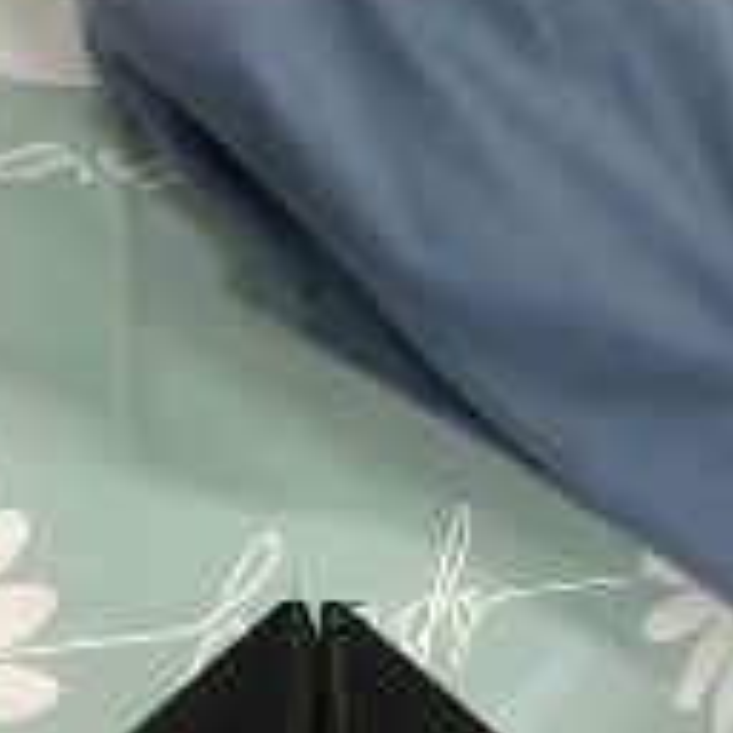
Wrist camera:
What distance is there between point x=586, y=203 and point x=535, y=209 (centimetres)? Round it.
2
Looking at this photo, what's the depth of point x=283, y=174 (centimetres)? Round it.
36
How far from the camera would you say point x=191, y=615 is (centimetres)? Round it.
34
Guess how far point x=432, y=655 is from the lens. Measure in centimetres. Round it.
39
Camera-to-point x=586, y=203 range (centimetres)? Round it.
42
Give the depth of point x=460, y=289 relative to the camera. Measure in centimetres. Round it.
39
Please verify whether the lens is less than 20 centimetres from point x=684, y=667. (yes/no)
no
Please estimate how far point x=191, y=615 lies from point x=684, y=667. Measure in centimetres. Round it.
18
